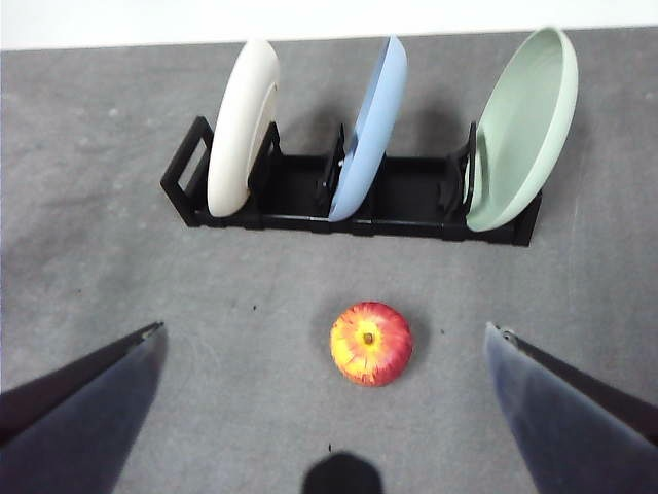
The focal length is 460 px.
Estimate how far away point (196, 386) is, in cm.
45.0
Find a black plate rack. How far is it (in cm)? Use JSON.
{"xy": [309, 206], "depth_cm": 56.3}
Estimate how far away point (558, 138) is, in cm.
36.8
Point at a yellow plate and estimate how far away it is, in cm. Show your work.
Location: (244, 124)
Edge pixels: (215, 216), (269, 44)
Size in pixels = sqrt((269 - 215)^2 + (216 - 44)^2) = 180 px
True size ≈ 18.3 cm
Distance = focal length * true size / size in pixels = 460 * 18.3 / 180 = 46.8 cm
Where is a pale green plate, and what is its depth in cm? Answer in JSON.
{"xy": [519, 128], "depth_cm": 47.9}
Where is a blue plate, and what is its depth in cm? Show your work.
Location: (369, 124)
Edge pixels: (340, 221), (402, 45)
Size in pixels = sqrt((402 - 340)^2 + (221 - 45)^2) = 187 px
True size ≈ 17.3 cm
Distance = focal length * true size / size in pixels = 460 * 17.3 / 187 = 42.6 cm
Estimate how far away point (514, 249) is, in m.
0.493
